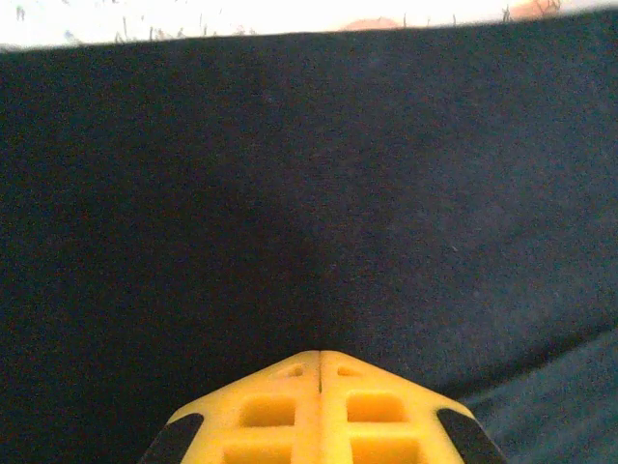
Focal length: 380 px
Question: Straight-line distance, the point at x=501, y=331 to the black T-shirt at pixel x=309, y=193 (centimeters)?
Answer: 7.4cm

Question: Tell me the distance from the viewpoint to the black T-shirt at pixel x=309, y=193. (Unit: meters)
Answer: 0.094m

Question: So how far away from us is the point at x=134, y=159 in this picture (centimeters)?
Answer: 8.2cm

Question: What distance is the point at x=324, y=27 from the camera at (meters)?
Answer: 0.093m

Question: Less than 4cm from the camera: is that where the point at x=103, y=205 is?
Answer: No

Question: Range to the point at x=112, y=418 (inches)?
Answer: 3.3in

